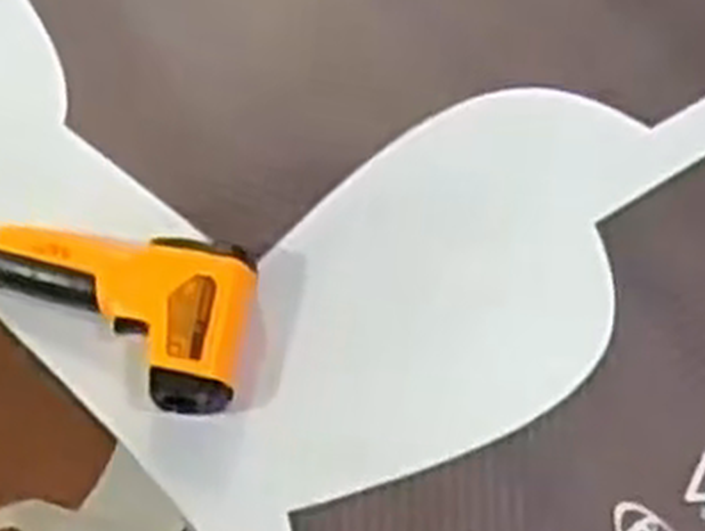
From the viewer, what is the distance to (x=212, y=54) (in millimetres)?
802

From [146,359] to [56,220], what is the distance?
11.4cm

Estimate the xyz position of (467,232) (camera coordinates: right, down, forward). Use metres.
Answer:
(0.063, -0.018, 0.716)

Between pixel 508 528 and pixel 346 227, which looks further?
pixel 346 227

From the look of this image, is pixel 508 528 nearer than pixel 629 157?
Yes

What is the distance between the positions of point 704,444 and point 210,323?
25.5cm

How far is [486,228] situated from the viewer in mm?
715

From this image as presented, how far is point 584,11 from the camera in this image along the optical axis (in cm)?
76.6

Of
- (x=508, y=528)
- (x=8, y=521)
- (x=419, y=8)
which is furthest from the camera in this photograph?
(x=8, y=521)

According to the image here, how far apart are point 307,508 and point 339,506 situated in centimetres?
1.6

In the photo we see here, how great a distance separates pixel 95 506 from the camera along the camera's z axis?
1373 millimetres

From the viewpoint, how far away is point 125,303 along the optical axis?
67.8 cm

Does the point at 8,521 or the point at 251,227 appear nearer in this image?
the point at 251,227

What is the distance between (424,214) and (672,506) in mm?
208

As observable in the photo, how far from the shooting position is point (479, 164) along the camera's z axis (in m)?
0.737

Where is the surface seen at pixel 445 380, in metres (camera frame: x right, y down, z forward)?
(0.048, 0.060, 0.673)

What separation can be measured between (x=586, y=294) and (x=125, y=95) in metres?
0.298

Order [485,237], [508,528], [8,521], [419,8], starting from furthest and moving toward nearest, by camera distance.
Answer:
[8,521] → [419,8] → [485,237] → [508,528]

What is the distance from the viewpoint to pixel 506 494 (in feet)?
2.111

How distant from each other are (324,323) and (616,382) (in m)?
0.156

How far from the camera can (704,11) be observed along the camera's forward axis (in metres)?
0.747

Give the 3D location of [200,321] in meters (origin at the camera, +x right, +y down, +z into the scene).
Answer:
(-0.077, 0.028, 0.657)

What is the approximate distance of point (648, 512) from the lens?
634 mm
